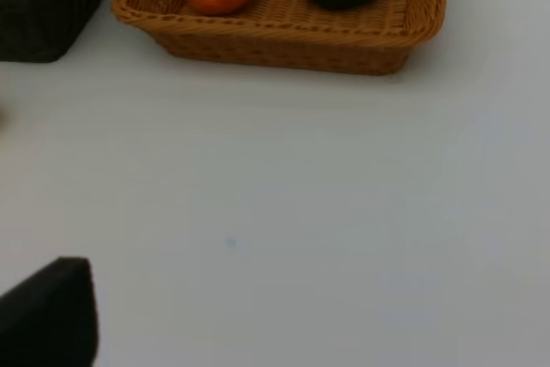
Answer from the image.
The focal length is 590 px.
The left/right displacement of the tan basket at (283, 31) relative to the tool tip is 2.9 centimeters to the left.
